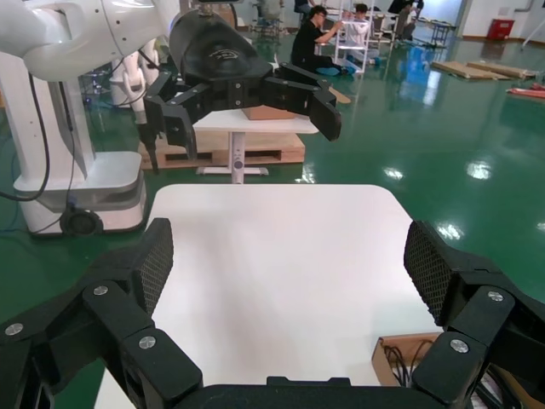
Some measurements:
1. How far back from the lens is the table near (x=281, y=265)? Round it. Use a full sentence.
By my estimate, the table near (x=281, y=265) is 67 centimetres from the camera.
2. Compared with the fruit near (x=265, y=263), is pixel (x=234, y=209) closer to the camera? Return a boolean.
I can't see the fruit here.
